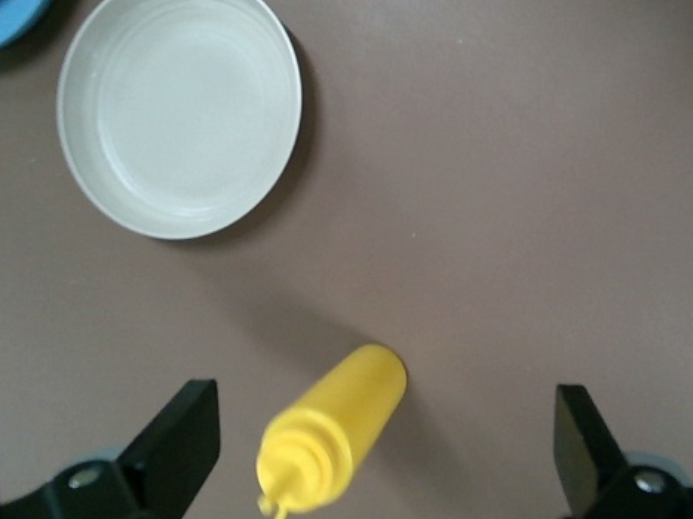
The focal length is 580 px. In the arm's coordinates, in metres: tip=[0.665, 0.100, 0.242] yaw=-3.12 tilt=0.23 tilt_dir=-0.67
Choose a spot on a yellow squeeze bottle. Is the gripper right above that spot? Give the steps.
Yellow squeeze bottle: at (318, 441)
Where the gripper would land: (474, 283)
Gap right in the image: about -0.061 m
Gap up in the image: about -0.056 m
Image right, in the arm's axes = (cos(yaw), sin(yaw)) = (cos(-3.12), sin(-3.12)) = (-1.000, -0.022)
Image up, in the arm's axes = (-sin(yaw), cos(yaw)) = (0.022, -1.000)
Move = gap right * image right + gap up * image up = -0.061 * (-1.000, -0.022) + (-0.056) * (0.022, -1.000) = (0.060, 0.057) m
Goal = tip + move = (0.665, 0.100) + (0.060, 0.057) = (0.725, 0.157) m
Distance to move = sqrt(0.060^2 + 0.057^2) = 0.083 m
Lined up (within 0.02 m)? 0.083 >= 0.02, so no
